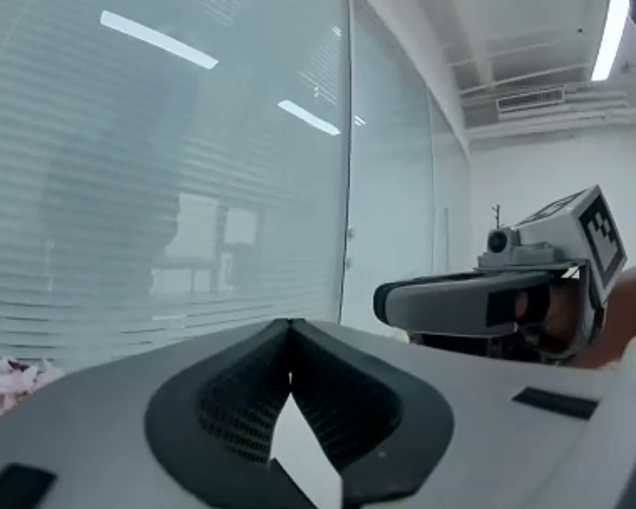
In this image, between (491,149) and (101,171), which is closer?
(101,171)

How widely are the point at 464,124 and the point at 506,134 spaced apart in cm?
52.6

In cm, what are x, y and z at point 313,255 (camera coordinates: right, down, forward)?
(-1.1, 0.3, 72.3)

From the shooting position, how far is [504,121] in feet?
7.941

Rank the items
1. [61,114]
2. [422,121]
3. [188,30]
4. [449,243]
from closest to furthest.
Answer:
[61,114], [188,30], [422,121], [449,243]

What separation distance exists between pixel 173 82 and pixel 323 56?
556 mm

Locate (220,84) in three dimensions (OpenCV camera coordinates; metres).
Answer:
(-0.206, -0.356, 0.429)

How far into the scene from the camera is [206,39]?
38.0 centimetres

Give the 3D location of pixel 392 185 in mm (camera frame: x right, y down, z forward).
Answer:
(337, -299, 1082)

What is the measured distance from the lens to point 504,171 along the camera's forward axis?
266.5cm

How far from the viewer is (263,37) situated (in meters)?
0.488

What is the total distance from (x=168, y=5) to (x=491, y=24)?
2959mm

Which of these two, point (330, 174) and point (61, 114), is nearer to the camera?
point (61, 114)

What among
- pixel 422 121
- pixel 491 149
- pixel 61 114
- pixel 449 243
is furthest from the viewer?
pixel 491 149

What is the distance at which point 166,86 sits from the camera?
13.68 inches

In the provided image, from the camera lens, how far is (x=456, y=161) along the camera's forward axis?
2.192 meters

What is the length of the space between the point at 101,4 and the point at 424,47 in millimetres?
2252

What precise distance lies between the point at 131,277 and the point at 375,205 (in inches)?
32.98

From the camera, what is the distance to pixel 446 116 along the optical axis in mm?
1956

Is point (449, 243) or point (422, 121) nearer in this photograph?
point (422, 121)

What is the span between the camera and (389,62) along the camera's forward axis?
1.060 metres

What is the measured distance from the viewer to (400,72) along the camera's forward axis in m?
1.173

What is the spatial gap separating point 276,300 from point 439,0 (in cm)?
283.6
